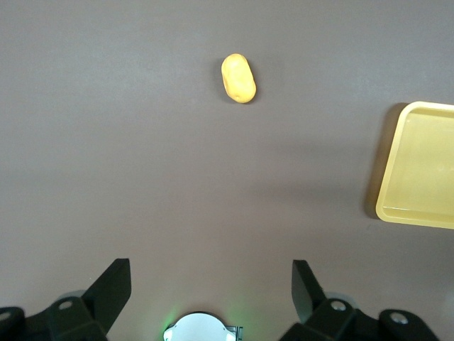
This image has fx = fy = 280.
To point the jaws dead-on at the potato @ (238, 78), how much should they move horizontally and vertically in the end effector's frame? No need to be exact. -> It's 3 centimetres to the right and 21 centimetres up.
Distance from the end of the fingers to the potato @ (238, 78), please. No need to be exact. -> The potato @ (238, 78) is 42 centimetres away.
